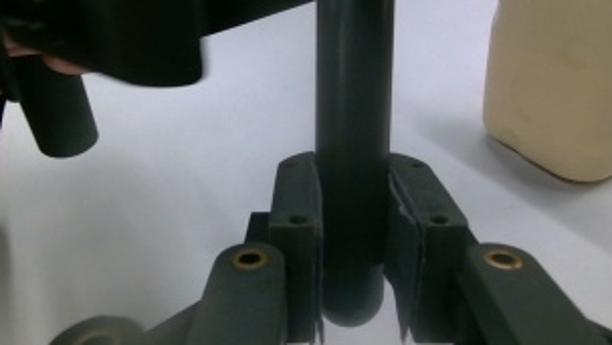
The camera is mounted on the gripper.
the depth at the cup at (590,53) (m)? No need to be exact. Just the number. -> 0.19
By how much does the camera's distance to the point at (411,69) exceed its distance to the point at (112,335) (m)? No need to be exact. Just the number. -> 0.30
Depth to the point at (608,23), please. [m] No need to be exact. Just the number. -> 0.18
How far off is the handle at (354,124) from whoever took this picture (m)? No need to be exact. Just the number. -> 0.08
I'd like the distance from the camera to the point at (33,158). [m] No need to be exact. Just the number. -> 0.34
